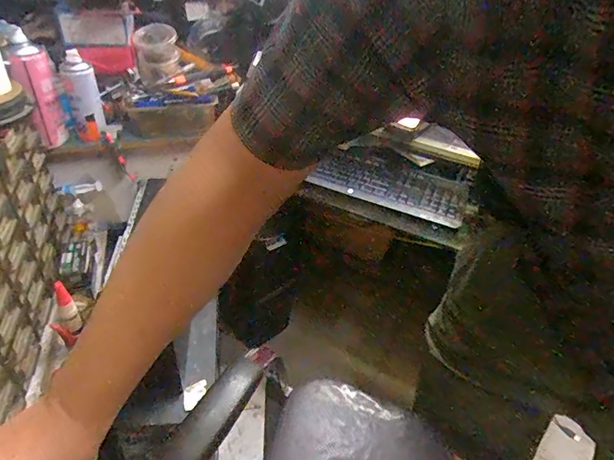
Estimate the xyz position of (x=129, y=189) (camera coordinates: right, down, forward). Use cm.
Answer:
(-38.7, -8.8, 87.0)

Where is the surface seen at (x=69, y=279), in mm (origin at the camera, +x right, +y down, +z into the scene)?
(-409, 86, 682)

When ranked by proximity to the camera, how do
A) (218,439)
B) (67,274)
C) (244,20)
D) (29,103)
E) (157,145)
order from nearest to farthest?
(218,439), (29,103), (67,274), (157,145), (244,20)

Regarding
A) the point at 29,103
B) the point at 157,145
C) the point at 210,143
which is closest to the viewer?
the point at 210,143

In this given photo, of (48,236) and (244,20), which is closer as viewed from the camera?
(48,236)

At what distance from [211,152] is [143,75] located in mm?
575

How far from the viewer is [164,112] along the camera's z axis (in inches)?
29.20

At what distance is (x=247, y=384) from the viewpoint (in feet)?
1.726

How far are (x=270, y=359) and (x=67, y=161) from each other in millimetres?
530

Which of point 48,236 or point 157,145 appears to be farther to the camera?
point 157,145

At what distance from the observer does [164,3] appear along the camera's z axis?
103.1 centimetres

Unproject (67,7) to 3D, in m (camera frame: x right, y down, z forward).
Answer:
(-0.426, -0.395, 0.700)

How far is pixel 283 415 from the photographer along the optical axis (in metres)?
0.709

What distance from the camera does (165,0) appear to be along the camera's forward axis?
1027 millimetres

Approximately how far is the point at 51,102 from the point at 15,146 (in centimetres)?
18.4

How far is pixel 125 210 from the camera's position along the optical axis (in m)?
0.886

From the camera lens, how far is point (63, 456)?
30.9cm

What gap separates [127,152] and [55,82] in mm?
168

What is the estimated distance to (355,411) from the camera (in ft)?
2.435

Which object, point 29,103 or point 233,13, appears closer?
point 29,103

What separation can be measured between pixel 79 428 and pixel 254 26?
897 millimetres

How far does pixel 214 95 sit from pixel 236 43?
10.06 inches

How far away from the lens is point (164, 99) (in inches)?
28.85
